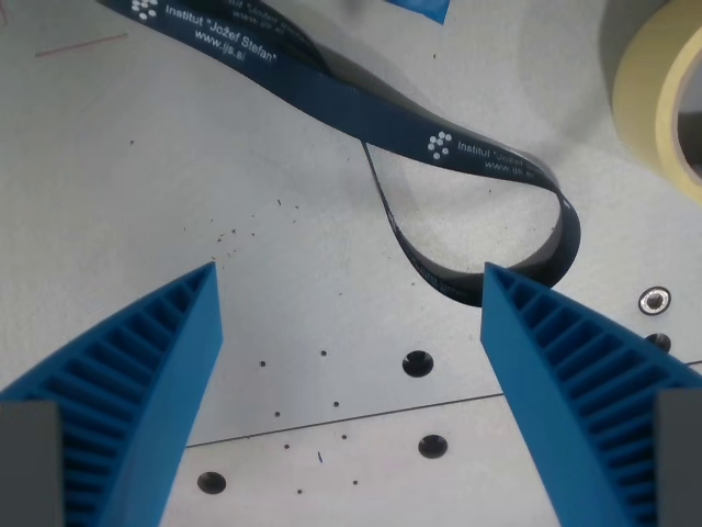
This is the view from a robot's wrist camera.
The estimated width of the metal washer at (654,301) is 1.8 centimeters.
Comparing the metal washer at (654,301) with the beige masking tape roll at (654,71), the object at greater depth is the metal washer.
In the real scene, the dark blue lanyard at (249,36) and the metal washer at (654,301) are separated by 25.5 centimeters, point to point.
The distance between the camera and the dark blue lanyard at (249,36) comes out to 29.9 centimeters.
